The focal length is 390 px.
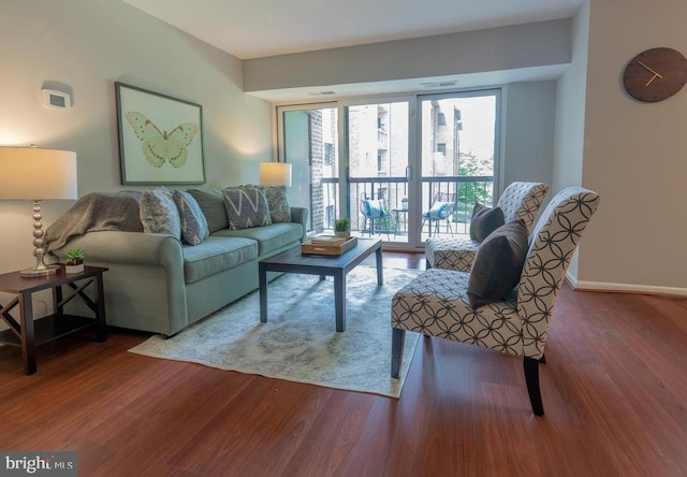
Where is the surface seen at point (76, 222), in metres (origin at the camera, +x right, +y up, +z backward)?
(-1.78, 0.10, -2.59)

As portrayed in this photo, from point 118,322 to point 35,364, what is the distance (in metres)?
0.50

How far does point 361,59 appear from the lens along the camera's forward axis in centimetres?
438

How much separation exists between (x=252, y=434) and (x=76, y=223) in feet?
6.43

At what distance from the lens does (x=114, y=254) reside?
2.42 metres

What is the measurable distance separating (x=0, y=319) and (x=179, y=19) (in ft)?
9.45

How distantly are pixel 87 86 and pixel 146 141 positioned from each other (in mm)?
625

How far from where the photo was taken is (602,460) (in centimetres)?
139

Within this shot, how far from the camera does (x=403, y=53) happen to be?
4.23 m

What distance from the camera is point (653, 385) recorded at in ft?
6.15

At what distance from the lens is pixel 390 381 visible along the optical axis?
1902mm

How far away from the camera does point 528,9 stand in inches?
137

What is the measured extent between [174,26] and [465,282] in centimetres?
365

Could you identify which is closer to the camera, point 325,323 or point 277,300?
point 325,323

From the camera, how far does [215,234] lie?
3527 millimetres

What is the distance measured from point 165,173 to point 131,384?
2.33m

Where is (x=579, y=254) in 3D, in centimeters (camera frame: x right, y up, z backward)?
(208, -14, -342)

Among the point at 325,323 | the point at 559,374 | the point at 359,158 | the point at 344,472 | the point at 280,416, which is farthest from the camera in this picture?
the point at 359,158

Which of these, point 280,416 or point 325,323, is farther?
point 325,323

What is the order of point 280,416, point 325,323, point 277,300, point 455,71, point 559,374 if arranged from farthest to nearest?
point 455,71 > point 277,300 > point 325,323 > point 559,374 > point 280,416

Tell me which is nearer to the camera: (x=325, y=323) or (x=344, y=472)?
(x=344, y=472)

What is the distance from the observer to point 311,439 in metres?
1.51

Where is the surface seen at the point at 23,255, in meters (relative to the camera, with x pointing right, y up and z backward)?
(-2.13, -0.11, -2.58)
